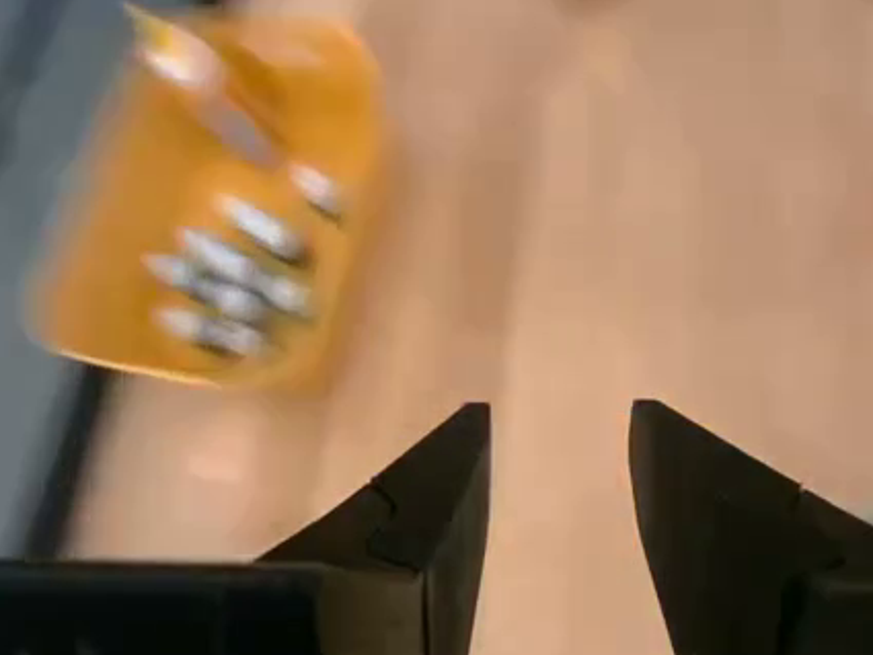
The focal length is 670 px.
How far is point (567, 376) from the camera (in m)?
0.36
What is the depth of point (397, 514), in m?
0.07
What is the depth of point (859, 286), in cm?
35.3
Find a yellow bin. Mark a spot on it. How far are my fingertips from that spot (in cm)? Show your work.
Where the fingertips would meet: pixel (552, 422), depth ≈ 11.0 cm
Yellow bin: pixel (159, 165), depth ≈ 39.8 cm
Forward = object depth − fingertip depth = 39.8 − 11.0 = 28.8 cm
Right of the fingertips ≈ -21.0 cm
Down from the fingertips ≈ -10.4 cm
Distance = √(forward² + right² + down²) = √(28.8² + (-21.0)² + (-10.4)²) = 37.1 cm
